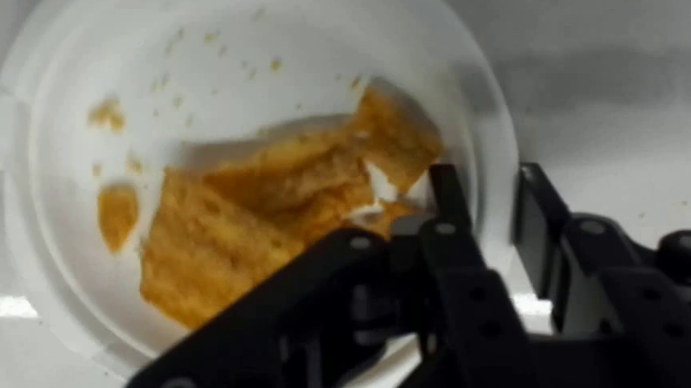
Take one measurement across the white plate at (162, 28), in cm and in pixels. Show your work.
Real span ≈ 14.4 cm
Edges: (4, 194), (483, 57)
Span in the image = sqrt((483 - 4)^2 + (194 - 57)^2) = 498 px
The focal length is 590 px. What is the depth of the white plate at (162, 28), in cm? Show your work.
Distance from the camera = focal length * real span / span in the image = 590 * 14.4 / 498 = 17.1 cm
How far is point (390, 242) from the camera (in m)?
0.13
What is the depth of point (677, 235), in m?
0.12
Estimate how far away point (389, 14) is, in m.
0.16
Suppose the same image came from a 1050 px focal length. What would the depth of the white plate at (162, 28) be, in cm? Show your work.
Distance from the camera = focal length * real span / span in the image = 1050 * 14.4 / 498 = 30.4 cm
